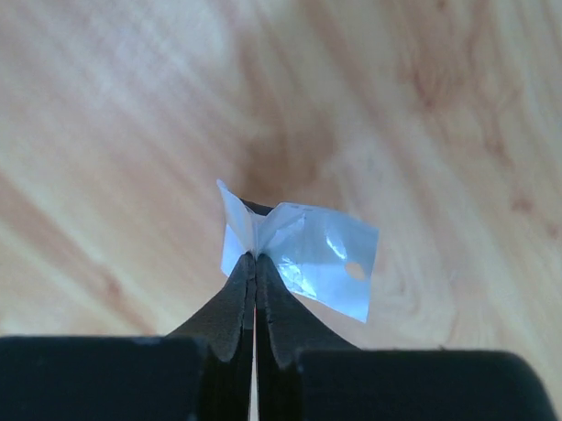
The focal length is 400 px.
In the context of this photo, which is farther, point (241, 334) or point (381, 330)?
point (381, 330)

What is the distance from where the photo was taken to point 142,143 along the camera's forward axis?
5.97 inches

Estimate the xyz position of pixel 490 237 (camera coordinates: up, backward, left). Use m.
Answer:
(-0.012, -0.178, -0.092)

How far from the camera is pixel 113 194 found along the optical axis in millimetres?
164

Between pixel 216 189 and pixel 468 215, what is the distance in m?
0.106

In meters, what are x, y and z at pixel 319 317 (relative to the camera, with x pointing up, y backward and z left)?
(-0.055, -0.203, -0.019)

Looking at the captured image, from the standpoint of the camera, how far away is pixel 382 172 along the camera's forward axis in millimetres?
160

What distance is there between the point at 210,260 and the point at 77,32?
10.5cm

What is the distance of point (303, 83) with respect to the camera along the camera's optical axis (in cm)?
14.1

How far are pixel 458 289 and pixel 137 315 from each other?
0.527 feet

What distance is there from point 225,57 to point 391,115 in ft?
0.208

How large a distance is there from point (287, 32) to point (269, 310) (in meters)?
0.092

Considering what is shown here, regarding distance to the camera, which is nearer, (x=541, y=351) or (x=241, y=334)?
(x=241, y=334)

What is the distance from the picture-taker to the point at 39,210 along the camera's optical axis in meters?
0.167

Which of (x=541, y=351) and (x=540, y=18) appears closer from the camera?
(x=540, y=18)

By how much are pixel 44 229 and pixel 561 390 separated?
0.294 metres

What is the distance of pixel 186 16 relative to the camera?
0.422ft

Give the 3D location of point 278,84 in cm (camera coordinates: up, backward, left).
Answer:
(4.5, -14.1, 0.1)

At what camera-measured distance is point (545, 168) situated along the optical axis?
160 millimetres

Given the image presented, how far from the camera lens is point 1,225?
17.1 cm

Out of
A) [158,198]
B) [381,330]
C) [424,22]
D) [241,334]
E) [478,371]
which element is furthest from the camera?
[381,330]

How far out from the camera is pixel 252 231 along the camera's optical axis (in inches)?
5.33

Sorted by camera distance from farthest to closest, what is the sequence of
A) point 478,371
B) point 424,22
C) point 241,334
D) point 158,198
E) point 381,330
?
1. point 381,330
2. point 158,198
3. point 424,22
4. point 241,334
5. point 478,371
